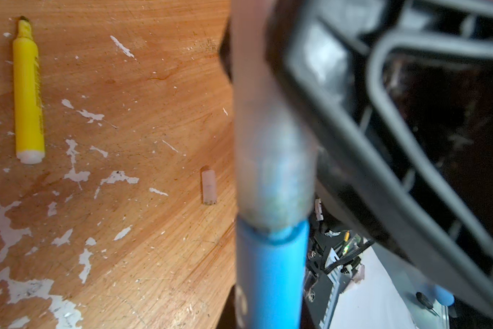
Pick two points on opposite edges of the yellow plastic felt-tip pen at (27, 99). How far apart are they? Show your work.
True size ≈ 12.2 cm
Opposite edges: (24, 17), (30, 164)
Size in the image = √((30 − 24)² + (164 − 17)²) = 147 px
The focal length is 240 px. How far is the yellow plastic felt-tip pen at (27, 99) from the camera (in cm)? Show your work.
Distance from the camera = focal length × true size / size in the image = 240 × 12.2 / 147 = 19.9 cm
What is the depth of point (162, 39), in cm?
31.4
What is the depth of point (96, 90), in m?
0.237
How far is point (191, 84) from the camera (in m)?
0.321
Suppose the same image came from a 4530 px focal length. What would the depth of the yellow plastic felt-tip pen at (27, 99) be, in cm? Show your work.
Distance from the camera = focal length × true size / size in the image = 4530 × 12.2 / 147 = 376.0 cm
